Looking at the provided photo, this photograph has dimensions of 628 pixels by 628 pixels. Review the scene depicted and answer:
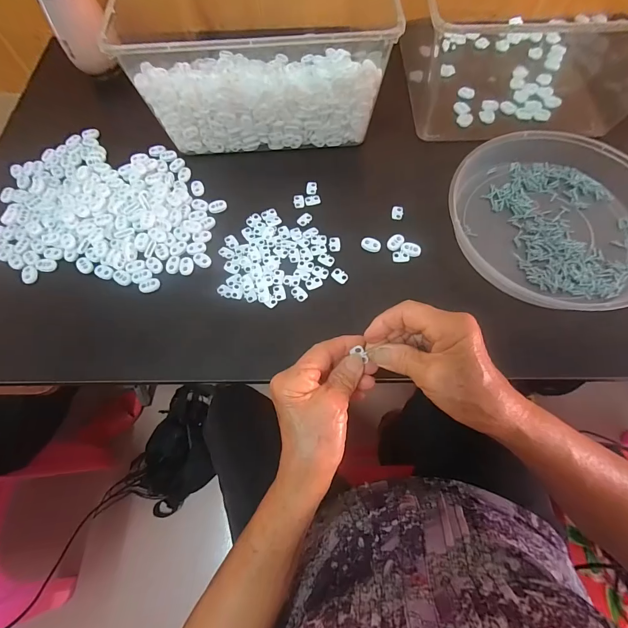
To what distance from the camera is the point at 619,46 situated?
54.9 centimetres

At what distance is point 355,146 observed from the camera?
463mm

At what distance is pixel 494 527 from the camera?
1.100ft

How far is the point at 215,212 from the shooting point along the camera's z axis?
1.387 ft

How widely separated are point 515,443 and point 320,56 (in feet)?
1.910

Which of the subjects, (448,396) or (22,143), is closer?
(448,396)

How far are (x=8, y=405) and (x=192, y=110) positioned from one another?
78.5 cm

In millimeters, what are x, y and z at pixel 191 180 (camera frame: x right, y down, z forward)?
(-159, -174, 446)

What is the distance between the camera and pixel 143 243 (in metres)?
0.399

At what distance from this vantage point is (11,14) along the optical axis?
0.572 m

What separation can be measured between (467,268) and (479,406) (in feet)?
0.624

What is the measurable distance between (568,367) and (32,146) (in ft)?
2.542

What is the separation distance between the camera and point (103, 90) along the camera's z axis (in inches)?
23.06

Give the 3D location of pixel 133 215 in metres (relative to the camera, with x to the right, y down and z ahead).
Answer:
(-0.217, -0.119, 0.412)

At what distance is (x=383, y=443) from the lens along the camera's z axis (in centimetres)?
80.0

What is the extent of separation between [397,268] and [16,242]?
1.486ft

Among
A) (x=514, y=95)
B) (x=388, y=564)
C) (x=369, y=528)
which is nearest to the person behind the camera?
(x=388, y=564)

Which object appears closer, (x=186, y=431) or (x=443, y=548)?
(x=443, y=548)

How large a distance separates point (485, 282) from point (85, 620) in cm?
219.0

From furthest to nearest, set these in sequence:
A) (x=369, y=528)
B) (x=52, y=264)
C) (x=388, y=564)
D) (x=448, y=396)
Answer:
1. (x=52, y=264)
2. (x=369, y=528)
3. (x=388, y=564)
4. (x=448, y=396)

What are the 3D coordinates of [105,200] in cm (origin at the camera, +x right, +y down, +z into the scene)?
(-25.6, -14.0, 41.9)

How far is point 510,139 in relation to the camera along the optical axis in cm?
42.5

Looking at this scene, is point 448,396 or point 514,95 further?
point 514,95
